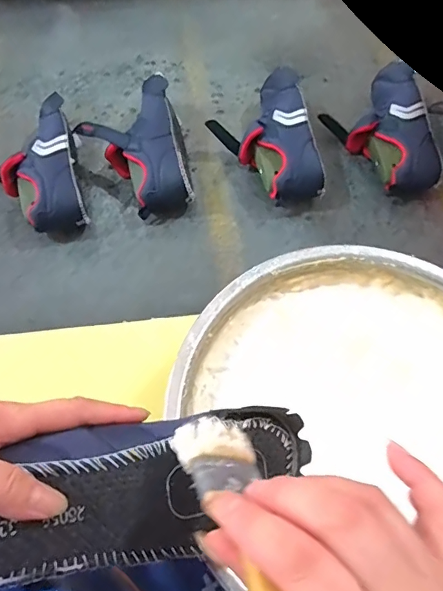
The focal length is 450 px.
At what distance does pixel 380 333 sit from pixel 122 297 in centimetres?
32.2

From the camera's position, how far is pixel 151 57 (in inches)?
32.01

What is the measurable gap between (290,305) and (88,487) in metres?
0.28

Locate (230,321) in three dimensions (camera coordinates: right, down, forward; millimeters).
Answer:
(9, 26, 446)

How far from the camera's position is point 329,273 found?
1.538ft

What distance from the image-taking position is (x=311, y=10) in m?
0.89

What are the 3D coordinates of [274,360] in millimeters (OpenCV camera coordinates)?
(55, 67, 465)

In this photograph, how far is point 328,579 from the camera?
15.1 centimetres

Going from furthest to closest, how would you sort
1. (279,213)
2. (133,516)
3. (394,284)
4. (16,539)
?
(279,213), (394,284), (133,516), (16,539)

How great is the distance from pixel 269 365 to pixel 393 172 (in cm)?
37.0

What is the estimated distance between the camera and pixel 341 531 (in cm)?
16.2

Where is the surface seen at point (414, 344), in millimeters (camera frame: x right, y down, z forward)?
(200, 50, 468)

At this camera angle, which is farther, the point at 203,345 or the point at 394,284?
the point at 394,284

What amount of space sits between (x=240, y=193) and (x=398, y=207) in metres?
0.24

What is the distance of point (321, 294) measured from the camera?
478 millimetres

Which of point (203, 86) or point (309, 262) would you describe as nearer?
point (309, 262)

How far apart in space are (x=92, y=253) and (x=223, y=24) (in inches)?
20.96

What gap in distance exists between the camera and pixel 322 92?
0.78 m

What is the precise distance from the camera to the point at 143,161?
621mm

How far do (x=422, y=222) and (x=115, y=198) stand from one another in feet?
1.48

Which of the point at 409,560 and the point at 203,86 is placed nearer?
the point at 409,560

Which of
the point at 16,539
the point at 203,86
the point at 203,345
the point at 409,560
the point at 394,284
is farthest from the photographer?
the point at 203,86

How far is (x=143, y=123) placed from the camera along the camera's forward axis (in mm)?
648
